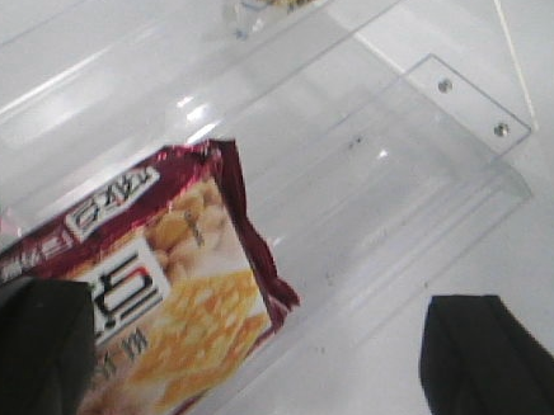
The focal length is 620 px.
Tell me the distance between point column 487, row 164 and point column 445, row 395. (Unit: inches)
=> roughly 12.3 in
What is the true 3D distance from point column 80, row 296 to point column 1, row 391? (Unit: inches)
=> It's about 1.0 in.
Depth to point column 242, row 392, please. (Unit: inches)
=> It's roughly 12.7 in from the lens.
Need the closer of point column 445, row 395 and point column 222, row 45 to the camera.
=> Point column 445, row 395 is in front.
